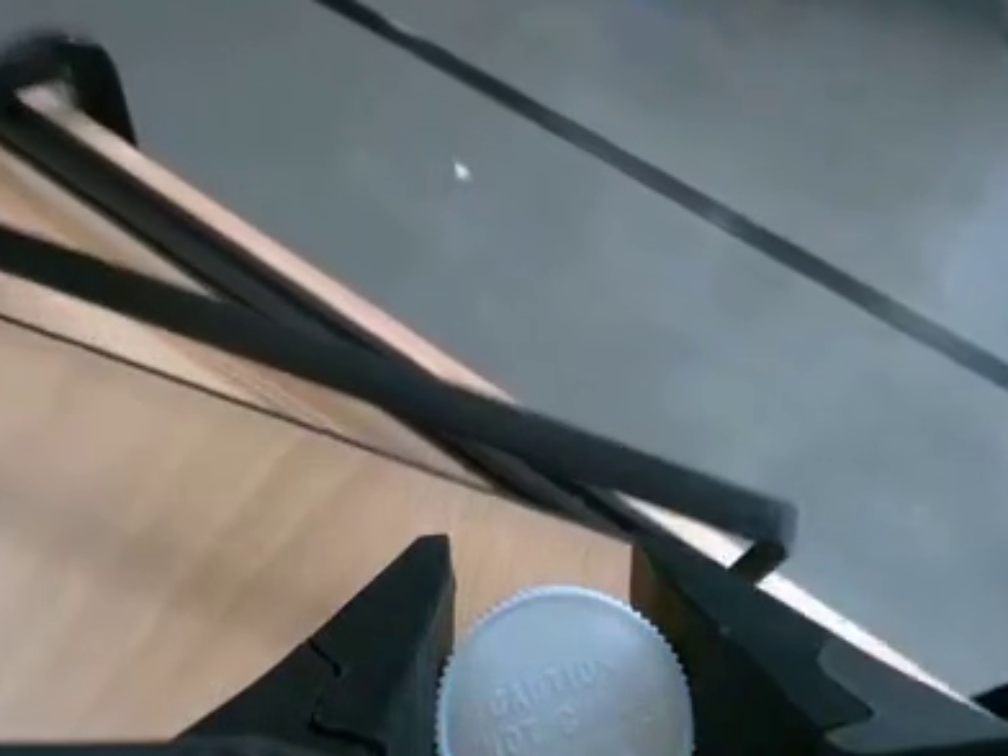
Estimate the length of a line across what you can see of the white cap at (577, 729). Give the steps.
Physical size ~ 2.5 cm
Endpoints: (438, 729), (693, 729)
Size in the image = 693 - 438 = 255 px
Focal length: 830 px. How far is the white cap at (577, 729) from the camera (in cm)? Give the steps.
Distance from the camera = focal length * physical size / size in the image = 830 * 2.5 / 255 = 8.1 cm
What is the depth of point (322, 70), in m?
1.956
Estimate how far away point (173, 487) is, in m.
0.184
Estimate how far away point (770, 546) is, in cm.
16.8
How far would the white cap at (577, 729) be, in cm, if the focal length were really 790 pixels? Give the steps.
Distance from the camera = focal length * physical size / size in the image = 790 * 2.5 / 255 = 7.7 cm
